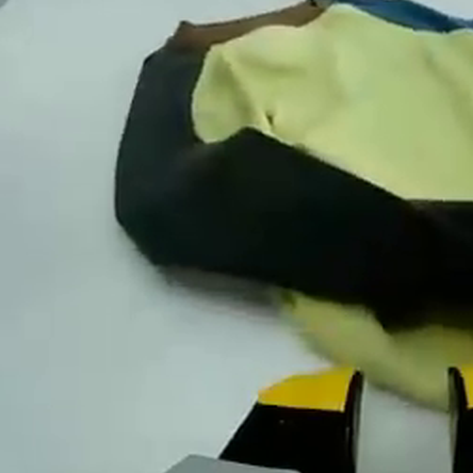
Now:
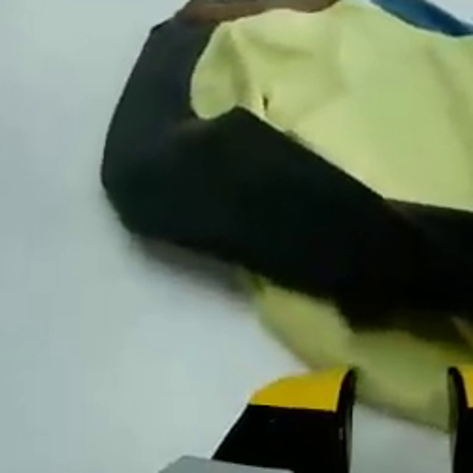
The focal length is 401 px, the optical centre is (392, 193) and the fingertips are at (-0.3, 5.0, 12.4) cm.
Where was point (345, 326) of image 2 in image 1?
[379, 329]
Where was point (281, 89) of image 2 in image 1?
[283, 105]
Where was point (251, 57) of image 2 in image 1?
[248, 78]
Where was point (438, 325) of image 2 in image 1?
[467, 317]
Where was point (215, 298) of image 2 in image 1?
[244, 316]
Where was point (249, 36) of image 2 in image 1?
[242, 58]
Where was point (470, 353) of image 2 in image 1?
out of view
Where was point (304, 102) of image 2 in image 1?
[308, 116]
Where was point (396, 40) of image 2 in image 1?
[388, 43]
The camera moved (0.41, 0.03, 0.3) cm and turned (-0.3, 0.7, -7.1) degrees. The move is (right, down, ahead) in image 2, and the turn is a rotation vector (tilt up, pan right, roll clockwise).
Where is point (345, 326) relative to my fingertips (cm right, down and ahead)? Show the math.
Same point in image 1: (379, 329)
Lens distortion: small
Corrected for the turn = (379, 329) rotated by (0.3, -0.7, 7.1) degrees = (358, 324)
Shift in x = 358 − 345 = 13 px
Pixels from centre = 358 − 392 = -34 px
Depth = (focal length × move right − pixels from centre × move ahead) / shift = (401 × 0.41 − (-34) × 0.3) / 13 = (164.41 − (-10.2)) / 13 = 174.61 / 13 = 13.4 cm
Right of the camera ≈ -1.6 cm
Down from the camera ≈ 4.6 cm
From the fingertips = (right, down, depth) − fingertips = (-1.6, 4.6, 13.4) − (-0.3, 5.0, 12.4) = (-1.3, -0.4, 1.0) cm
Between the fingers? maybe
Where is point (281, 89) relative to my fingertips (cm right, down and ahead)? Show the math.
Same point in image 1: (283, 105)
Lens distortion: small
Corrected for the turn = (283, 105) rotated by (0.3, -0.7, 7.1) degrees = (290, 89)
Shift in x = 290 − 281 = 9 px, too small to triangulate
Depth ≈ 21.7 cm
Right of the camera ≈ -6.3 cm
Down from the camera ≈ -5.9 cm
From the fingertips = (right, down, depth) − fingertips = (-6.3, -5.9, 21.7) − (-0.3, 5.0, 12.4) = (-6.0, -10.9, 9.3) cm
Between the fingers? no
